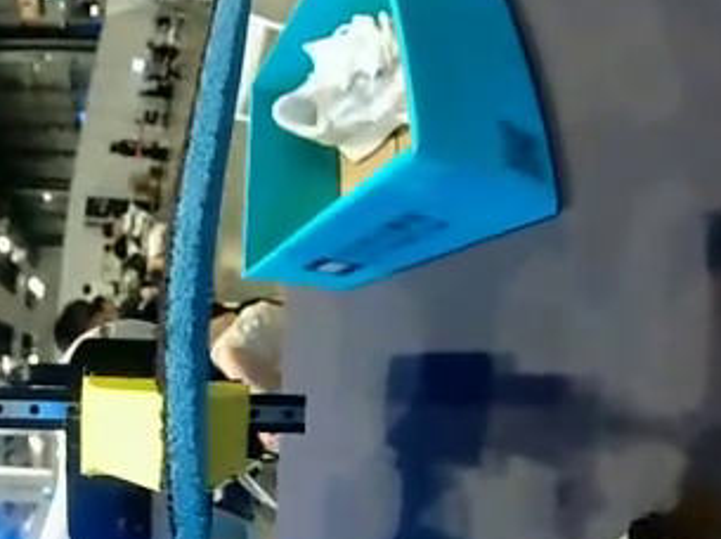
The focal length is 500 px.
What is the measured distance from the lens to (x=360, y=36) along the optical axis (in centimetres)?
47.2

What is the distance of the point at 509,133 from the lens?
0.357 metres

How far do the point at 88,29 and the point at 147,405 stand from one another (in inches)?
313.13

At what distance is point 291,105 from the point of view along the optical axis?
0.597 meters

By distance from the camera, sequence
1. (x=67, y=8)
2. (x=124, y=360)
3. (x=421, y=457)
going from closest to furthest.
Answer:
(x=124, y=360), (x=421, y=457), (x=67, y=8)

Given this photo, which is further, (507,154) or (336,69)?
(336,69)

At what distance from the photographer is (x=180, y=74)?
6.585 m

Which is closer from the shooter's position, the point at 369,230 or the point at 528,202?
the point at 528,202

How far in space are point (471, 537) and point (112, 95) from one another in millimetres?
7531

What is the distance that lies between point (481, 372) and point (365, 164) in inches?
13.16

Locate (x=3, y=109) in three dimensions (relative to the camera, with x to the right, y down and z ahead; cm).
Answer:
(-510.6, -286.2, 598.7)

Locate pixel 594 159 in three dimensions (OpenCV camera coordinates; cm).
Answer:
(18.0, -9.2, 34.6)

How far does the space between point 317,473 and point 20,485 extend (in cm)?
604.3

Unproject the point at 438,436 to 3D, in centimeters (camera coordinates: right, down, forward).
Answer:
(8.0, 15.5, 46.0)

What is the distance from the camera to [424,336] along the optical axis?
0.510 metres

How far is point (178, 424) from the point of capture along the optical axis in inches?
2.95

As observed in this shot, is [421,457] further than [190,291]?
Yes

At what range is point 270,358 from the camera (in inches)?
54.05

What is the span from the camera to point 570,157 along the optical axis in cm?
36.7

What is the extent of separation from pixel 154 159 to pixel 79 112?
1457mm

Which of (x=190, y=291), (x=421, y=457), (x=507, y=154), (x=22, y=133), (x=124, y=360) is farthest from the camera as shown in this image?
(x=22, y=133)

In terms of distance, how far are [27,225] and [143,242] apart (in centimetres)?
219.6

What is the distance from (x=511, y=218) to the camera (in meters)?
0.392
